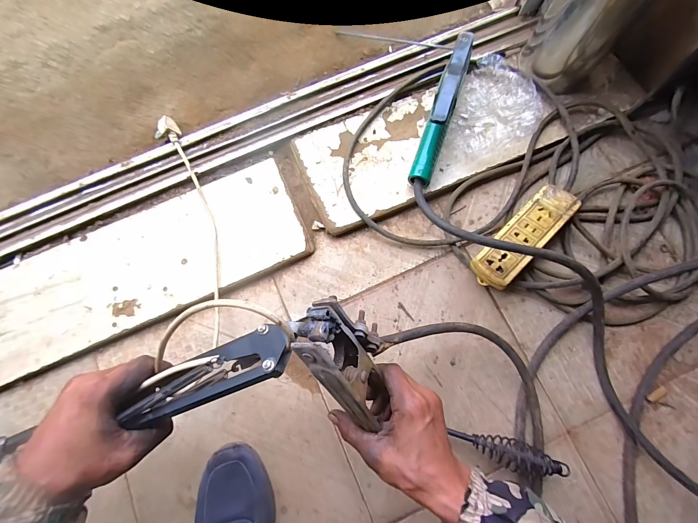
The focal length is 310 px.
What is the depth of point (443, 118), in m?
0.47
